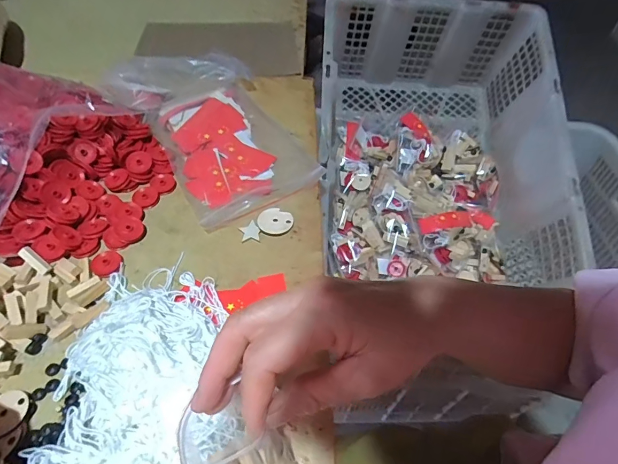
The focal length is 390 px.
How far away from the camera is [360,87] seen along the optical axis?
741mm

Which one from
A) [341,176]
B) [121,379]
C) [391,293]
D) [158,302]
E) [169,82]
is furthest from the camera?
[341,176]

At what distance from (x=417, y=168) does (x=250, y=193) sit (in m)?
0.350

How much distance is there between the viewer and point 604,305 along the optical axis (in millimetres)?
301

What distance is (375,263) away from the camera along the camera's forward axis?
63.6 centimetres

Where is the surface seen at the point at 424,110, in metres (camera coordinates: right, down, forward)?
(0.217, -0.228, 0.732)

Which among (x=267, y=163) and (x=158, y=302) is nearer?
(x=158, y=302)

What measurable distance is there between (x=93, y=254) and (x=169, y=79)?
280 mm

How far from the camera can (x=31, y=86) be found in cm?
46.8

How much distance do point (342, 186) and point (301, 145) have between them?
18.3 cm

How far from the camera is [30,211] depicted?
403 mm

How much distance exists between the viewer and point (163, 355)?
299 mm

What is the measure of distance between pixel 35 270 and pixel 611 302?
1.634 ft

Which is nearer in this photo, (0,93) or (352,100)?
(0,93)

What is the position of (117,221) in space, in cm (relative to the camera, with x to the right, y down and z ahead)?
(-20.3, -1.1, 41.4)

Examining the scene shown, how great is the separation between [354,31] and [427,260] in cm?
39.5

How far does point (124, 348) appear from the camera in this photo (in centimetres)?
29.6

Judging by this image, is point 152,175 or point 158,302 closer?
point 158,302

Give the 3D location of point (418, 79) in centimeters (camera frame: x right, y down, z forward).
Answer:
(20.5, -28.6, 73.0)

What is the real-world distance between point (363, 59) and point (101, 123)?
455 millimetres

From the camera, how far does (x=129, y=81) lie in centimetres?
55.3

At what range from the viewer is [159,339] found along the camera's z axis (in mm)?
303

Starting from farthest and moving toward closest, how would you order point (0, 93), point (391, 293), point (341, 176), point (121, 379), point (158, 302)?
point (341, 176), point (0, 93), point (158, 302), point (121, 379), point (391, 293)
